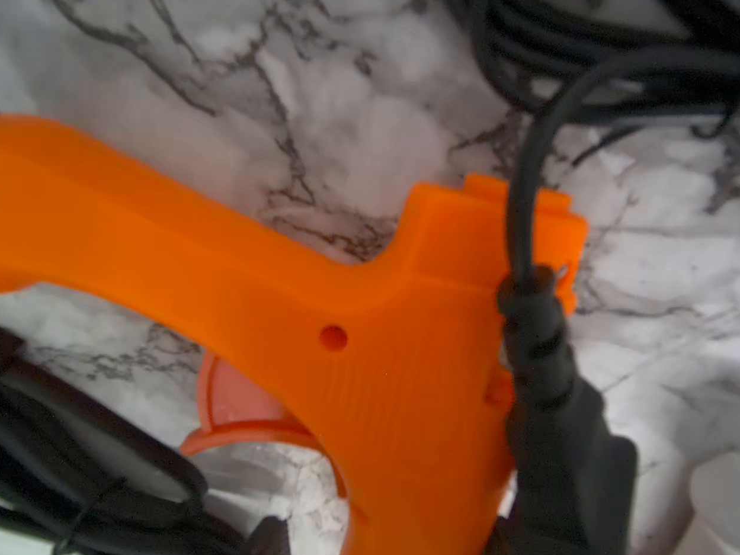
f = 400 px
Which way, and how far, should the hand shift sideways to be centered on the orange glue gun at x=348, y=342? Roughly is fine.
Maybe 4 millimetres to the left.

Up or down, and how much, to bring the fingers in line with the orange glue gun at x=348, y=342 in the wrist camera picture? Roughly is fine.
Move 57 millimetres up.

